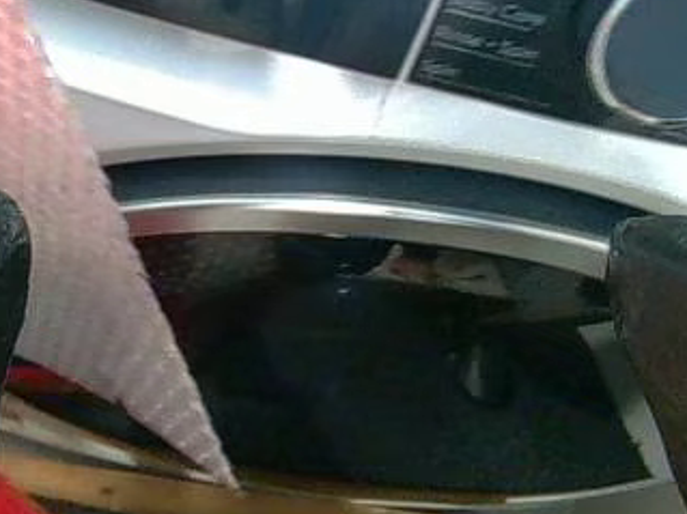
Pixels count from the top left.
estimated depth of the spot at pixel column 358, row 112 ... 0.264m
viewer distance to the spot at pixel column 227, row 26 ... 0.240m
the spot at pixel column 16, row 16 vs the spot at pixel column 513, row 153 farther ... the spot at pixel column 513, row 153
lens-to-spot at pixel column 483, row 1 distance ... 0.231m
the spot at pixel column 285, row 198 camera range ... 0.289m
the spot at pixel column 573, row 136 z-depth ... 0.266m
